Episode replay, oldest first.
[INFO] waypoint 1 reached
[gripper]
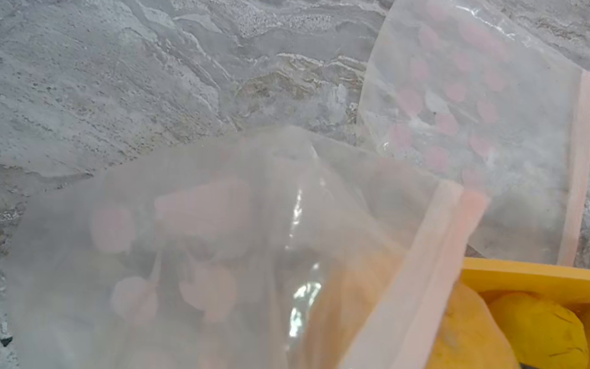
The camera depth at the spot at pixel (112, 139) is 30.1 centimeters.
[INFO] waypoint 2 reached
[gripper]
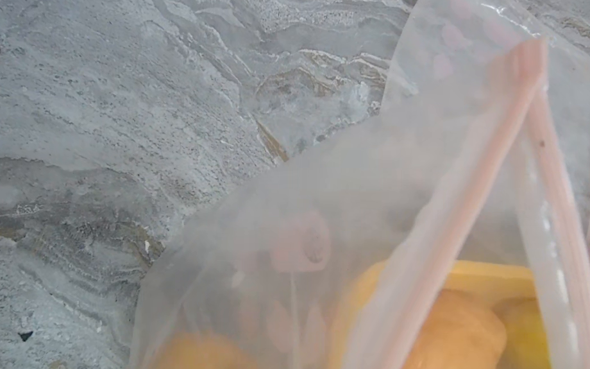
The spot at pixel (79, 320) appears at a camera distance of 25.4 centimeters.
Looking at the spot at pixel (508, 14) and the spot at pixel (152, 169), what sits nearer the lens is the spot at pixel (152, 169).
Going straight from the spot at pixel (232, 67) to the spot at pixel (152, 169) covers 9.6 centimeters.
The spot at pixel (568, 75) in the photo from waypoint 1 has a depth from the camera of 46.3 centimeters.
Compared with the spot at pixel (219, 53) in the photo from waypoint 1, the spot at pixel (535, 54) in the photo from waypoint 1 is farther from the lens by 11.0 centimeters.
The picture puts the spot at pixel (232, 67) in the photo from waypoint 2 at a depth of 33.5 centimeters.
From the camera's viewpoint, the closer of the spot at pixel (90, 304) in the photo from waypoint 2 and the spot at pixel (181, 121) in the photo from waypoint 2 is the spot at pixel (90, 304) in the photo from waypoint 2.
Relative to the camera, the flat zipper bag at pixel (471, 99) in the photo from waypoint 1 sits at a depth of 40.9 centimeters.
